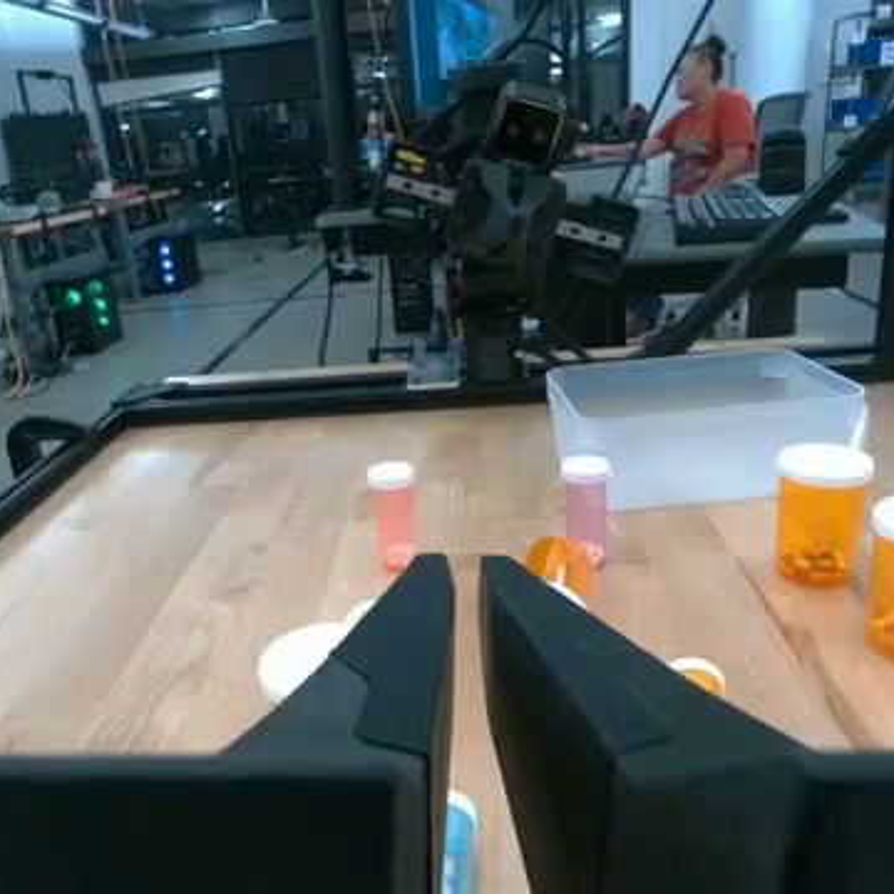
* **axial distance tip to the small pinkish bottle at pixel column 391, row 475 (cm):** 33
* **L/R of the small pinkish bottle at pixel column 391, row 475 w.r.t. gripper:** left
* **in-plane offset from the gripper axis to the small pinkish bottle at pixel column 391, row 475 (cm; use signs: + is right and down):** [-1, 11]
